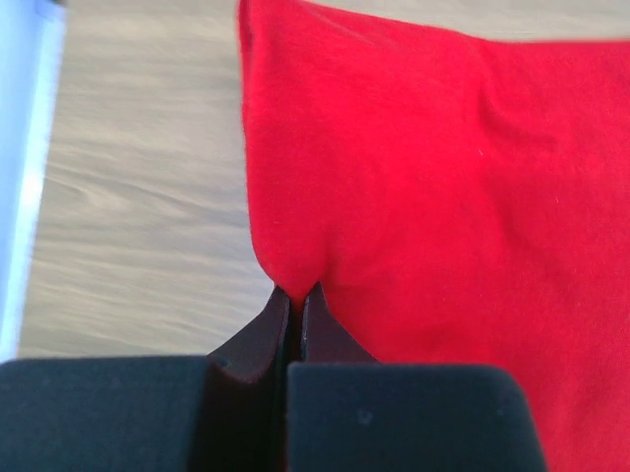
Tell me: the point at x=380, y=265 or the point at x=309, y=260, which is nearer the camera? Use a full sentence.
The point at x=380, y=265 and the point at x=309, y=260 differ in depth, and the closer of them is the point at x=309, y=260.
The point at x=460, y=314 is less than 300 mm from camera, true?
yes
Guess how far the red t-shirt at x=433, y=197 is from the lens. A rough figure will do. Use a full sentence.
The range from the camera to the red t-shirt at x=433, y=197 is 179 mm.
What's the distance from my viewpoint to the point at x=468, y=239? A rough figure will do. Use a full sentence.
From where the picture was taken, the point at x=468, y=239 is about 180 mm away.
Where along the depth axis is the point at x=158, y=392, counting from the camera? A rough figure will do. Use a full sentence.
Relative to the camera, the point at x=158, y=392 sits at a depth of 32 mm.
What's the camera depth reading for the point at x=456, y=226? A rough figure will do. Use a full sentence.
The photo places the point at x=456, y=226 at a depth of 180 mm.
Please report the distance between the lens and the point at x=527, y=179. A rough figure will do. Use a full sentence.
Along the camera's viewing axis, the point at x=527, y=179 is 177 mm out.
